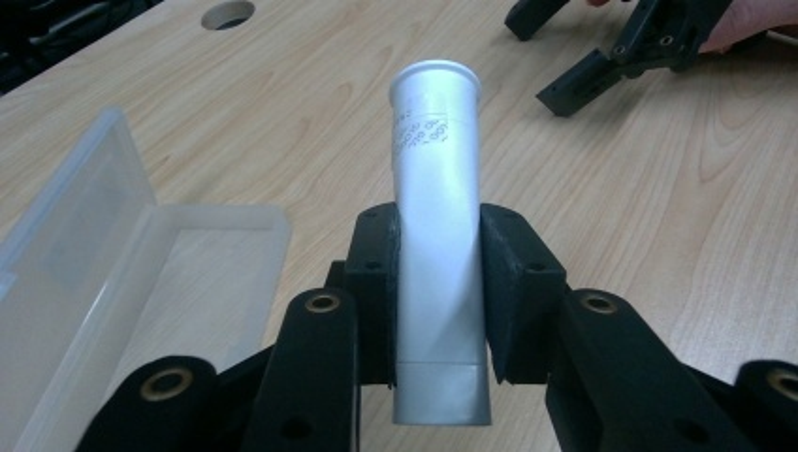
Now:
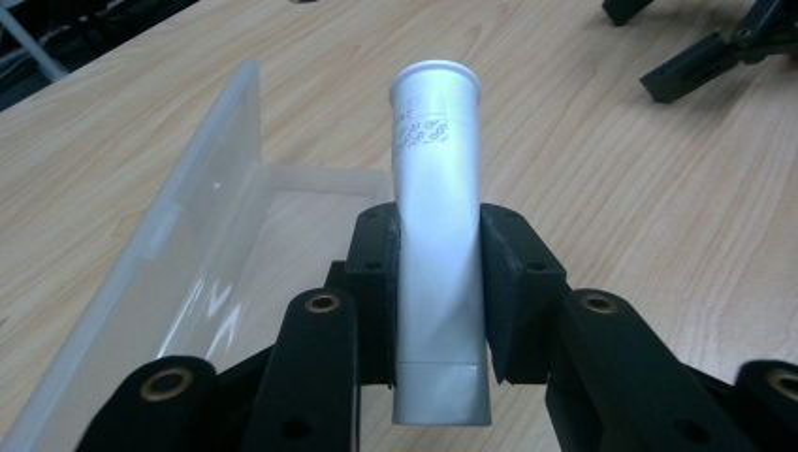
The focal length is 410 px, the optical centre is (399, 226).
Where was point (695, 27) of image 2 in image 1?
[595, 39]
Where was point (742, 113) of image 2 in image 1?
[635, 124]
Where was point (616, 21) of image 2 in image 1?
[521, 36]
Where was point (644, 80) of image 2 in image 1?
[540, 96]
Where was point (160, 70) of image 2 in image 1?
[68, 107]
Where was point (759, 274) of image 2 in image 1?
[645, 284]
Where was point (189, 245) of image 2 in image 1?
[50, 306]
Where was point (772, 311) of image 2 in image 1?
[655, 322]
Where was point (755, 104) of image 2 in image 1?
[646, 114]
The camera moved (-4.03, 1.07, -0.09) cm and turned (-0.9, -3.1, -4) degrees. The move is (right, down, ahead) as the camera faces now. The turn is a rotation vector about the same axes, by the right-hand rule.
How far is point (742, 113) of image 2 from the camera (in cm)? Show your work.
Match in image 1: (635, 124)
Lens distortion: small
Without the rotation = (635, 124) rotated by (0.9, 3.1, 4) degrees = (674, 132)
Shift in x = 674 − 742 = -68 px
Pixels from centre = 674 − 399 = 275 px
Depth = (focal length × move right − pixels from centre × move ahead) / shift = (410 × (-4.03) − 275 × (-0.09)) / (-68) = (-1652.3 − (-24.75)) / (-68) = -1627.55 / (-68) = 23.9 cm
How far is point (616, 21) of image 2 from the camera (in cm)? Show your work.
Match in image 1: (521, 36)
Lens distortion: small
Without the rotation = (521, 36) rotated by (0.9, 3.1, 4) degrees = (560, 34)
Shift in x = 560 − 616 = -56 px
Pixels from centre = 560 − 399 = 161 px
Depth = (focal length × move right − pixels from centre × move ahead) / shift = (410 × (-4.03) − 161 × (-0.09)) / (-56) = (-1652.3 − (-14.49)) / (-56) = -1637.81 / (-56) = 29.2 cm
